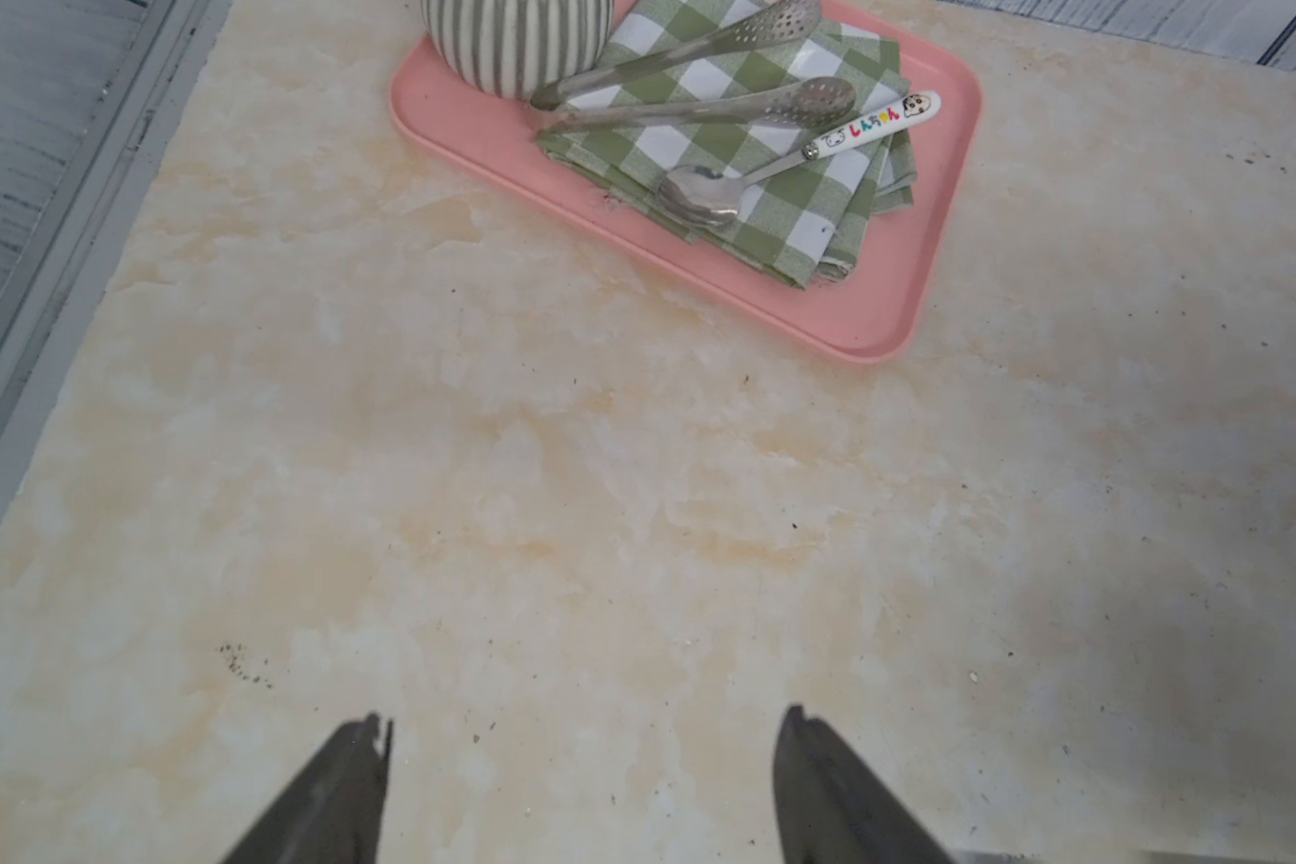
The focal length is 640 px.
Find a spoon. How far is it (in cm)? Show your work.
Location: (787, 19)
Opposite edges: (533, 105), (820, 9)
Apparent size = √((820 − 533)² + (105 − 9)²) = 303 px
Actual size ≈ 17.6 cm
Depth = focal length × actual size ÷ apparent size = 640 × 17.6 ÷ 303 = 37.2 cm
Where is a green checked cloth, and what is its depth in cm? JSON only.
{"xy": [806, 213], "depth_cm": 33.8}
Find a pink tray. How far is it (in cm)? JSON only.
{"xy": [858, 316], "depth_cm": 33.5}
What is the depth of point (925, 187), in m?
0.367
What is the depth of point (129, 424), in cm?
28.9
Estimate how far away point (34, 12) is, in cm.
35.7
